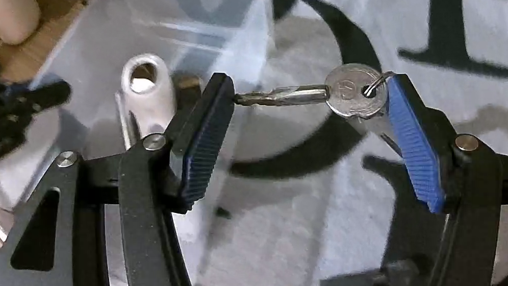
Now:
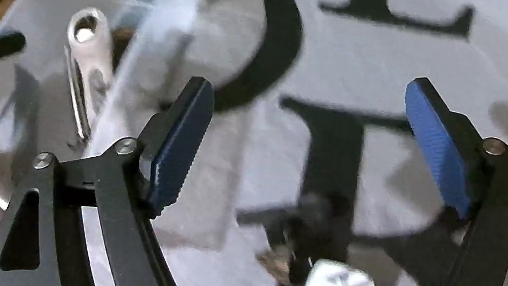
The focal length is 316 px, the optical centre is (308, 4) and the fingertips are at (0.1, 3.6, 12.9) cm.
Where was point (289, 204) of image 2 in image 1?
[375, 270]
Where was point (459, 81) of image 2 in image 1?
out of view
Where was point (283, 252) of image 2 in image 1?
out of view
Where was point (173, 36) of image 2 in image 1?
[241, 86]
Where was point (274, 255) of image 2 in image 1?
out of view
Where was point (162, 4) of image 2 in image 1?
[227, 48]
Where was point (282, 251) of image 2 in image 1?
out of view
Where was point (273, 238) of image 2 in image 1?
out of view
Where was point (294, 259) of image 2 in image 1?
out of view
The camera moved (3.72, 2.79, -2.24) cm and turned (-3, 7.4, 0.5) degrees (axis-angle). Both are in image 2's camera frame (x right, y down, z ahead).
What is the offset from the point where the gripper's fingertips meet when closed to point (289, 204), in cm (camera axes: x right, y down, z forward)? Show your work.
In image 1: (375, 270)
Lens distortion: too large to triangulate
Depth by eye ≈ 18.6 cm
Right of the camera ≈ -1.3 cm
Down from the camera ≈ 13.8 cm
Offset = (right, down, depth) − fingertips = (-1.3, 13.8, 18.6) − (0.1, 3.6, 12.9) = (-1.4, 10.2, 5.7) cm
Would closing now pinch that exact spot? no
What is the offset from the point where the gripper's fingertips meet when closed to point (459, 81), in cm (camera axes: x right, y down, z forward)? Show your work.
In image 1: out of view, so can't triangulate
Depth by eye ≈ 26.4 cm
Right of the camera ≈ 14.1 cm
Down from the camera ≈ 7.2 cm
Offset = (right, down, depth) − fingertips = (14.1, 7.2, 26.4) − (0.1, 3.6, 12.9) = (14.0, 3.6, 13.5) cm
Would closing now pinch that exact spot? no
